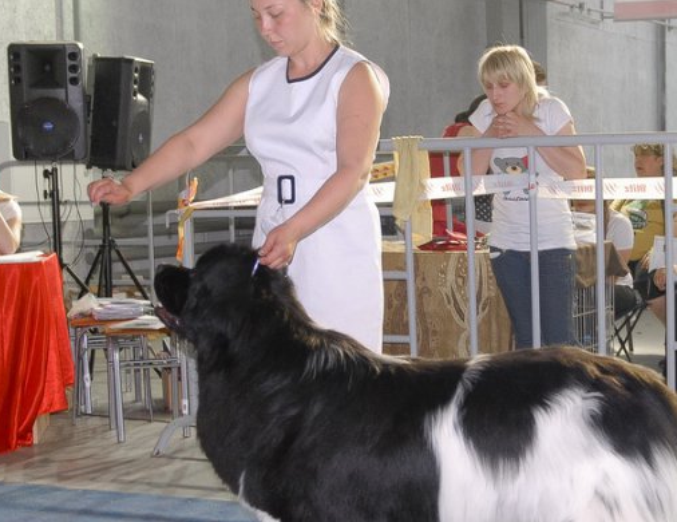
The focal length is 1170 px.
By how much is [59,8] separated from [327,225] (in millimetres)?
7857

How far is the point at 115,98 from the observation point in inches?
321

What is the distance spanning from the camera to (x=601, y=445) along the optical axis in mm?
2581

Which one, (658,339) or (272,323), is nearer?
(272,323)

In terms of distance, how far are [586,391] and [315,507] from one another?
0.70 m

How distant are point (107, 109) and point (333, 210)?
5.53 metres

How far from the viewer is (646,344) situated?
863 centimetres

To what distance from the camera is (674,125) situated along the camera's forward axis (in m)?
24.1

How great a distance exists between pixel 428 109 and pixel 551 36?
402 centimetres

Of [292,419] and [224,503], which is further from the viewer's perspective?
[224,503]

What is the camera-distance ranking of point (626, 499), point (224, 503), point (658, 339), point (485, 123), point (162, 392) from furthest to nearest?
point (658, 339), point (162, 392), point (485, 123), point (224, 503), point (626, 499)

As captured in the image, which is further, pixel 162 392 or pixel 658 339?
pixel 658 339

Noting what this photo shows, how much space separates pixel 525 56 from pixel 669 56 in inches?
787

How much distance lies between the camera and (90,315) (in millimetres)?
6091

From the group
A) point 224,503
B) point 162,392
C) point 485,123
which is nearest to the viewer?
point 224,503

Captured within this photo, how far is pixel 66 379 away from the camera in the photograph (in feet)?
18.8

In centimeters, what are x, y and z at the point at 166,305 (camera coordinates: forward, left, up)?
(289, 42, -11)

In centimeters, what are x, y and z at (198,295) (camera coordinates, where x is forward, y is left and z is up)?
(284, 34, -8)

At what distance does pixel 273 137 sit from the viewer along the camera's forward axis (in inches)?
128

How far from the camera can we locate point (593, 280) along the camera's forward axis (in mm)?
5973

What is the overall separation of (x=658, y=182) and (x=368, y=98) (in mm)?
3012

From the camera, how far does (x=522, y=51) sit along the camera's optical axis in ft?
16.6

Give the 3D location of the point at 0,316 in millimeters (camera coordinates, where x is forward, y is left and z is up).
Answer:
(5571, 1599, -264)
